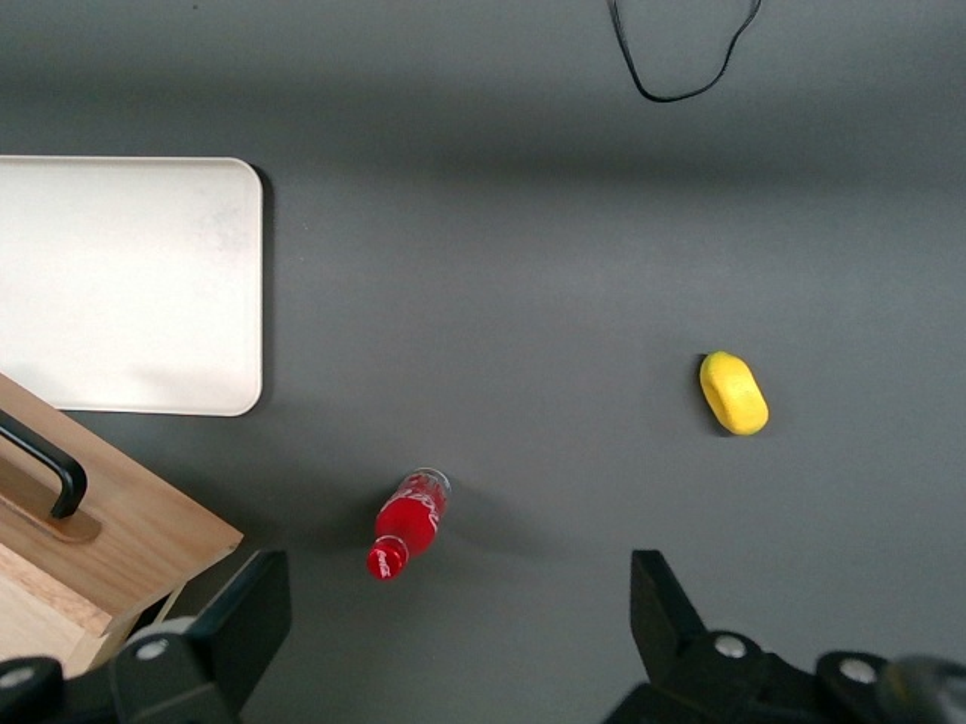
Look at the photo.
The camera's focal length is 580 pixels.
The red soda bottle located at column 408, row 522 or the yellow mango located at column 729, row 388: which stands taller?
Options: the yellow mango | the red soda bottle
the red soda bottle
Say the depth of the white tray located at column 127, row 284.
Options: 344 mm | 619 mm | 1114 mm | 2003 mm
619 mm
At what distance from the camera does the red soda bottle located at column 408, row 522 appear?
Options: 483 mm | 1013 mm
483 mm
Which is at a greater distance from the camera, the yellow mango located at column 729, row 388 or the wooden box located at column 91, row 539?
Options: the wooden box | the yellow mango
the yellow mango
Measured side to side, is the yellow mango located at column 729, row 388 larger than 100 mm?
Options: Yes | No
No
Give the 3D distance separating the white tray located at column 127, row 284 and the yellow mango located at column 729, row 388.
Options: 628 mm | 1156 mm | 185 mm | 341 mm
628 mm
